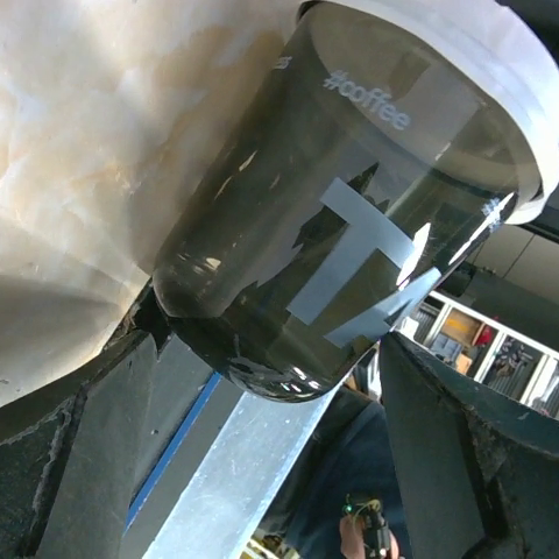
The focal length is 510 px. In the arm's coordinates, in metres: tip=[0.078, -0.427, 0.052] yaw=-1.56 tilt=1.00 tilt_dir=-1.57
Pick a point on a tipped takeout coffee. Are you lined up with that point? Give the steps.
Tipped takeout coffee: at (345, 198)
Where the gripper would land if it went straight down: (152, 283)
Offset right in the image ≈ 0.012 m
Offset up in the image ≈ 0.055 m
Image right, in the arm's axes = (cos(yaw), sin(yaw)) = (cos(-1.56), sin(-1.56)) = (0.011, -1.000)
Image up, in the arm's axes = (-sin(yaw), cos(yaw)) = (1.000, 0.011)
Move = offset right · image right + offset up · image up = 0.012 · (0.011, -1.000) + 0.055 · (1.000, 0.011) = (0.055, -0.011) m
New position = tip + move = (0.078, -0.427) + (0.055, -0.011) = (0.133, -0.438) m
Length of the move = √(0.055² + (-0.011)²) = 0.056 m
Lined up (within 0.02 m)? 0.056 ≥ 0.02, so no
